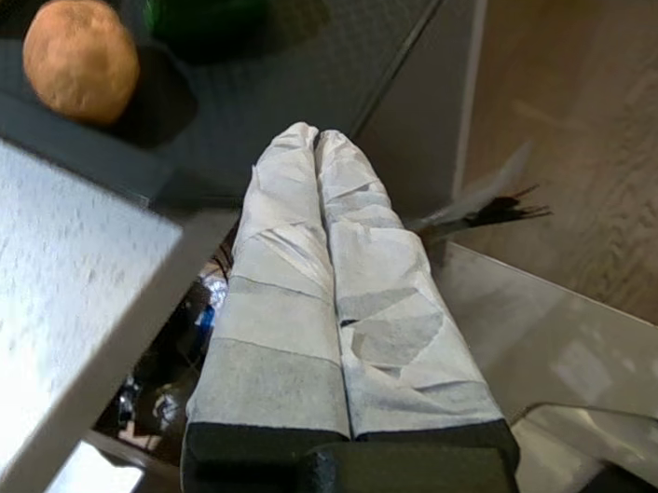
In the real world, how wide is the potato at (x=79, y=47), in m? 0.066 meters
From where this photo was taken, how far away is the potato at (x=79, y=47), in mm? 323 millimeters
